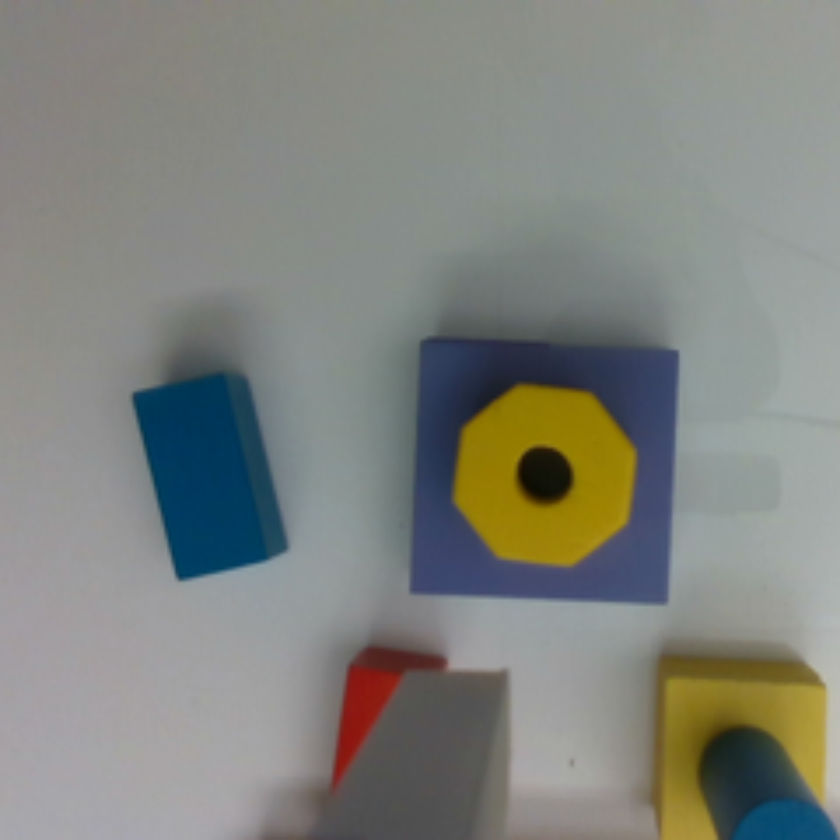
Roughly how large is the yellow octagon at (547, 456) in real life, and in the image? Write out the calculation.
Real span ≈ 5.0 cm
Edges: (534, 563), (556, 389)
Apparent span = √((556 − 534)² + (563 − 389)²) = 175 px
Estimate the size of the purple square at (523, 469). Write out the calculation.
Real span ≈ 7.8 cm
Edges: (419, 465), (671, 476)
Apparent span = √((671 − 419)² + (476 − 465)²) = 252 px
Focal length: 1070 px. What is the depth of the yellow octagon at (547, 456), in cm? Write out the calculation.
Depth = focal length × real span ÷ apparent span = 1070 × 5.0 ÷ 175 = 30.6 cm
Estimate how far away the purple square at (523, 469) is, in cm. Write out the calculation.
Depth = focal length × real span ÷ apparent span = 1070 × 7.8 ÷ 252 = 33.1 cm
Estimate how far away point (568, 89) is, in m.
0.359
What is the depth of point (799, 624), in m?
0.360
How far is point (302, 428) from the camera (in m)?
0.361
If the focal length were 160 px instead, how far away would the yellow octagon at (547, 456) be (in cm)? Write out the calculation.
Depth = focal length × real span ÷ apparent span = 160 × 5.0 ÷ 175 = 4.6 cm
